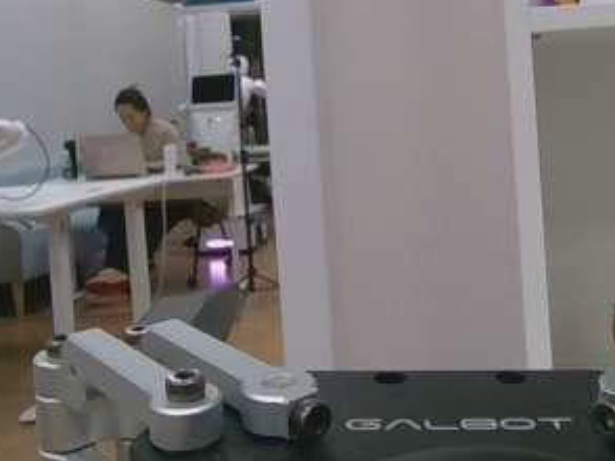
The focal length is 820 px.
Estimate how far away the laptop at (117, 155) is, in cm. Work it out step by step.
Real size ~ 32.4 cm
Opposite edges: (80, 158), (141, 154)
Size in pixels = sqrt((141 - 80)**2 + (158 - 154)**2) = 61 px
Distance from the camera = focal length * real size / size in pixels = 820 * 32.4 / 61 = 435.5 cm
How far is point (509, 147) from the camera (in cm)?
84.2
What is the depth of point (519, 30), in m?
0.593
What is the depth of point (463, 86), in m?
0.849
